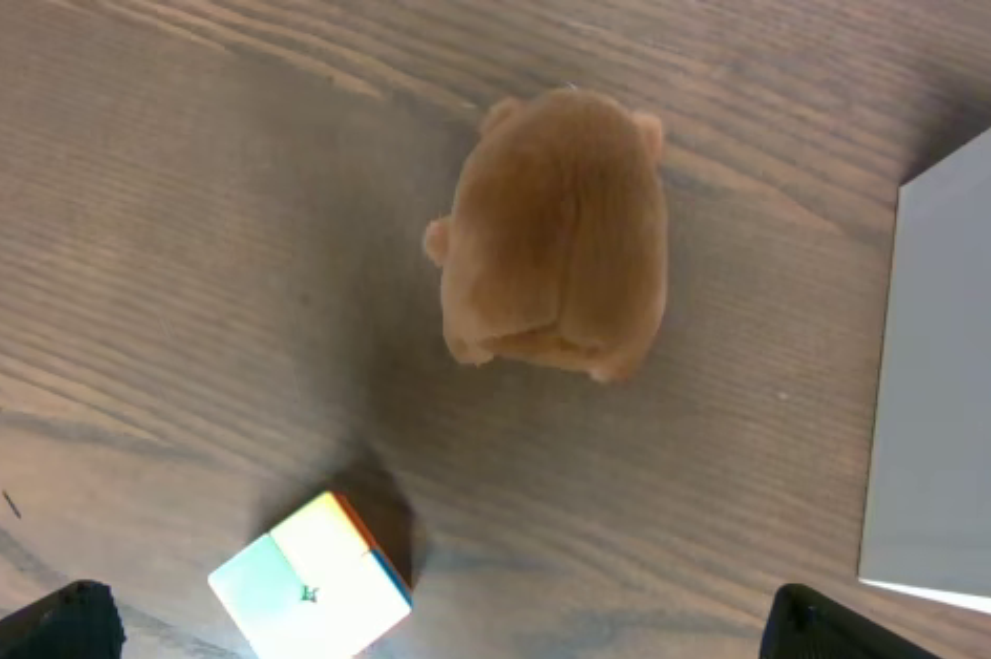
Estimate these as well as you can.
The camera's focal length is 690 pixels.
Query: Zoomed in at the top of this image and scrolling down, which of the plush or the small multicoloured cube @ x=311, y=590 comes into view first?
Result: the plush
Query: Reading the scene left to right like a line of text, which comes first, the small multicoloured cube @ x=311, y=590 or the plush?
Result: the small multicoloured cube
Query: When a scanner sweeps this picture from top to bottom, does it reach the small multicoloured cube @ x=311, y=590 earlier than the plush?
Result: no
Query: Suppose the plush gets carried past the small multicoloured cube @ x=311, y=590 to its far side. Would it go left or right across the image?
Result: left
